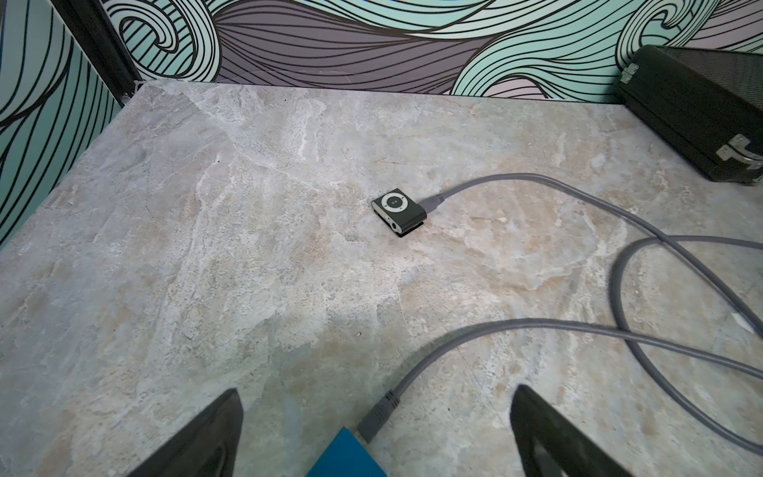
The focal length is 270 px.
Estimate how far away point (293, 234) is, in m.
0.221
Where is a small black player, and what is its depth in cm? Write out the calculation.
Pixel: (396, 207)
Endpoints: (384, 194), (415, 227)
Size in pixels = sqrt((415 - 384)**2 + (227 - 194)**2) = 45 px
Actual size ~ 4.1 cm
Depth = focal length * actual size / size in pixels = 270 * 4.1 / 45 = 24.6 cm
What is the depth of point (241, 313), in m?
0.182
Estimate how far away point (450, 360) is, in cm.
17.4
